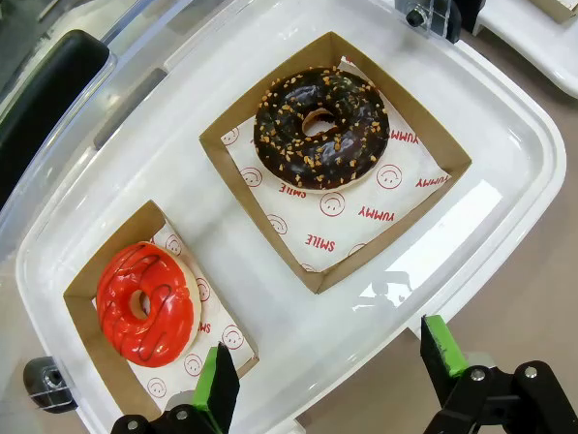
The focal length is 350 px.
Let me check the distance from the red-glazed donut at (146, 301) to the surface at (251, 327). Measure in cm.
Around 8.3 centimetres.

Less than 50 centimetres from the camera: is that where the surface at (326, 161) is?
Yep.

The surface at (539, 384) is how far from the camera (cm)?
Around 7.2 centimetres.

What distance separates the red-glazed donut at (146, 301) from the camera (cm)?
Around 24.6 centimetres.

